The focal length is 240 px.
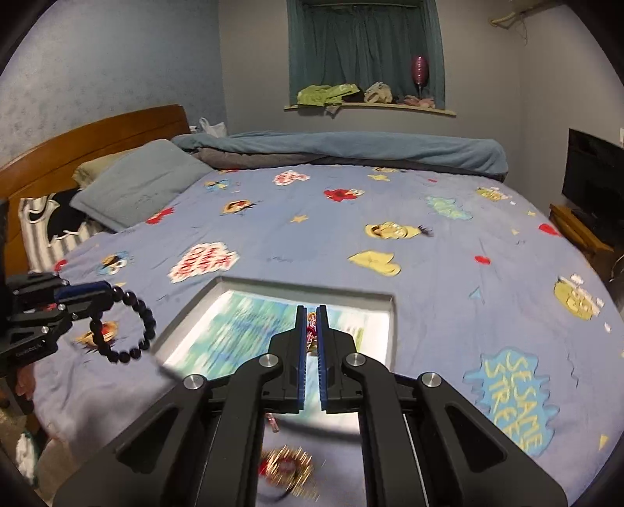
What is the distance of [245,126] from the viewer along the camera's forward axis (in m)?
2.17

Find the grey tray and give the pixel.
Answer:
(390, 312)

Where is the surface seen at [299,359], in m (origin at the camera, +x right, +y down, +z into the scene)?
(-0.003, 0.039, 0.084)

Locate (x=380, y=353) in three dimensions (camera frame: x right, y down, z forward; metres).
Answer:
(0.087, 0.119, 0.266)

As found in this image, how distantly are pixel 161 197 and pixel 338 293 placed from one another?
0.87m

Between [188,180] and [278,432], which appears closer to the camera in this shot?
[278,432]

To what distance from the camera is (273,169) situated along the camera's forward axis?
106.0 centimetres

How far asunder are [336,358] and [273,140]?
1.26 metres

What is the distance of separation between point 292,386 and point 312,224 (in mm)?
537

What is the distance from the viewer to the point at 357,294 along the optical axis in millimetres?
326

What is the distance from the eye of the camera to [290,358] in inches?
3.31

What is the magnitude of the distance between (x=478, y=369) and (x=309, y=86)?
251.9cm

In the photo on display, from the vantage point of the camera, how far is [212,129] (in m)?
1.75

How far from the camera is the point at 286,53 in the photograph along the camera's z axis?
1.66m

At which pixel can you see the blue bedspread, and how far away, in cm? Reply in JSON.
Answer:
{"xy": [429, 273], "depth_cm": 38.7}

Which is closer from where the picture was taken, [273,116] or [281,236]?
[281,236]

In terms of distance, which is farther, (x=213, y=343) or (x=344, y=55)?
(x=344, y=55)

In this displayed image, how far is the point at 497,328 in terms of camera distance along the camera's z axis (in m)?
0.26

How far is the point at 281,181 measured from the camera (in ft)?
3.00
